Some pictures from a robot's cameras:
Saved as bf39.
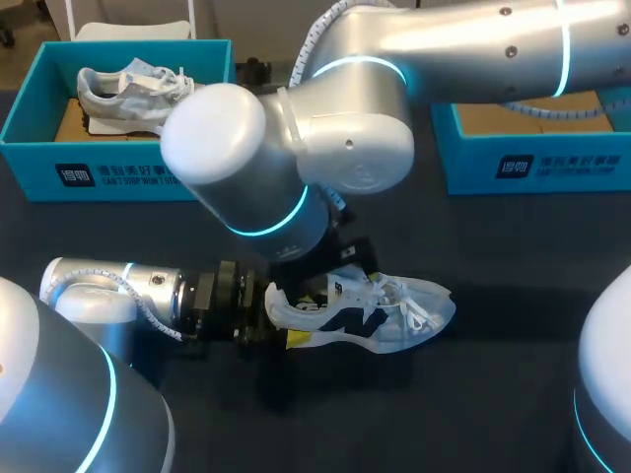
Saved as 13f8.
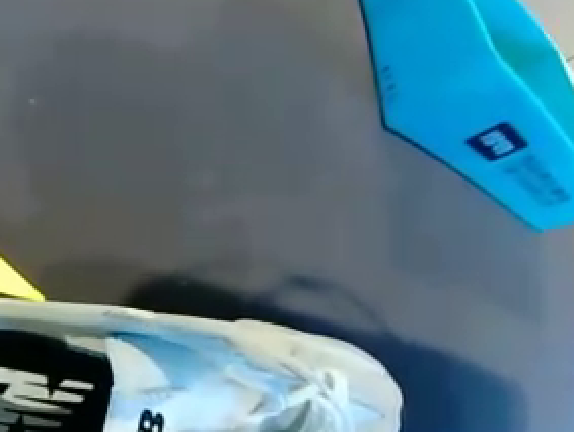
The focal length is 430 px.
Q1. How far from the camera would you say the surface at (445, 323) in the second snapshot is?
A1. Around 37.6 cm

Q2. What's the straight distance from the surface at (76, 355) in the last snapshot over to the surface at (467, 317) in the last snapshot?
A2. Around 37.0 cm

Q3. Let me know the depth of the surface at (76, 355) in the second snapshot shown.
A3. Around 16.0 cm

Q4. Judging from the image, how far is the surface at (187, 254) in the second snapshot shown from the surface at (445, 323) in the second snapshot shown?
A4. Around 25.6 cm

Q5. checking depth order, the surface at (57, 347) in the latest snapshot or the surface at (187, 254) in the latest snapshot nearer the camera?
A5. The surface at (57, 347) in the latest snapshot

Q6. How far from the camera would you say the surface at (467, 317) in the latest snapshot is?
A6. Around 40.2 cm

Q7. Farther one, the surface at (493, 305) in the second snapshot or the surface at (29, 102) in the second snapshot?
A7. The surface at (493, 305) in the second snapshot

